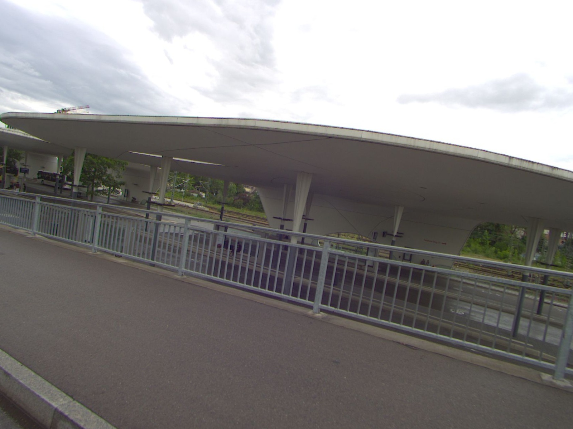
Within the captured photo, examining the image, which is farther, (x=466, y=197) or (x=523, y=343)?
(x=523, y=343)

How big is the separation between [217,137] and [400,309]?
613 inches

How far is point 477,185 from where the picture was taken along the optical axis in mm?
12927

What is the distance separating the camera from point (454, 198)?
16.6 meters

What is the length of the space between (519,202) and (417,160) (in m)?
6.31

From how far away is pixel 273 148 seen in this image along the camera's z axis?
42.0 feet

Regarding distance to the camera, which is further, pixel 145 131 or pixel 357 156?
pixel 145 131

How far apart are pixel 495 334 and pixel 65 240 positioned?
21.7 m

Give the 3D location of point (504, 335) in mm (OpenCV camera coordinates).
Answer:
(12276, 6613, 20226)

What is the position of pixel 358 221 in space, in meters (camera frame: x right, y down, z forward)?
(9.37, 0.90, 46.71)

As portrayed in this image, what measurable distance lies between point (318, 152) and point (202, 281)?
40.6 feet

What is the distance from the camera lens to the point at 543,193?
43.1 ft

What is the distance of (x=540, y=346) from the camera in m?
19.4

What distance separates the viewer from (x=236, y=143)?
43.5 feet

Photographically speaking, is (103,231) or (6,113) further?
(6,113)

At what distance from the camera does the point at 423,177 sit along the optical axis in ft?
41.8

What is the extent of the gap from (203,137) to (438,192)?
9975 mm

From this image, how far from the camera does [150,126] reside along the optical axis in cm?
1421

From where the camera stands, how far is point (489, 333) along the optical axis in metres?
20.3

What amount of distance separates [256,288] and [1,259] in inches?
669

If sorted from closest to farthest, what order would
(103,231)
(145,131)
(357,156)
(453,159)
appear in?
(103,231) → (453,159) → (357,156) → (145,131)

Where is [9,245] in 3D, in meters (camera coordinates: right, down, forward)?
(-5.61, 0.61, 6.94)

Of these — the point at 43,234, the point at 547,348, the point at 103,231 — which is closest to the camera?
the point at 103,231
